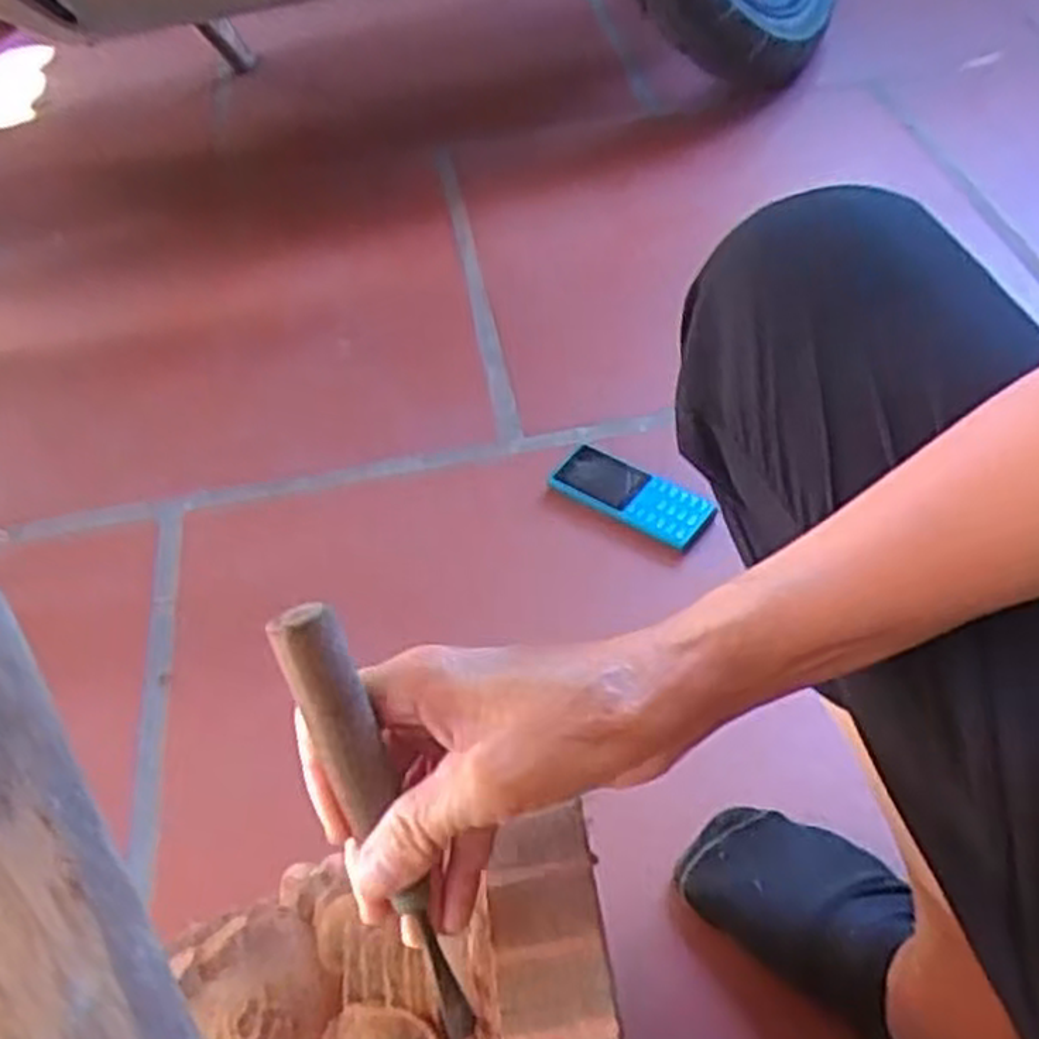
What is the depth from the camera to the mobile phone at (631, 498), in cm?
79.7
